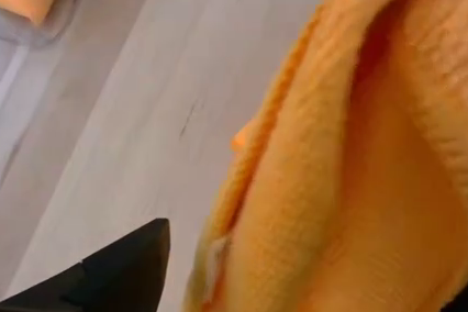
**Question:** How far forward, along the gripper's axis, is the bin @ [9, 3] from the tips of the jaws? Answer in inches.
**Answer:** Approx. 7.9 inches.

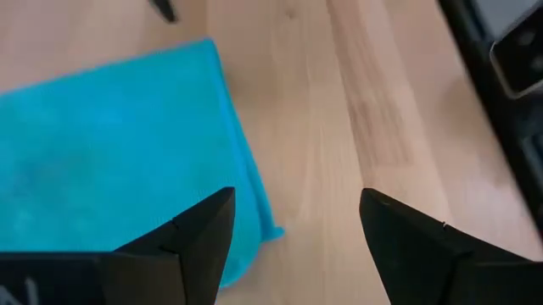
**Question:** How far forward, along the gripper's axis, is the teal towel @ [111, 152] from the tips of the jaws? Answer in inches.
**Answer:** Approx. 2.2 inches.

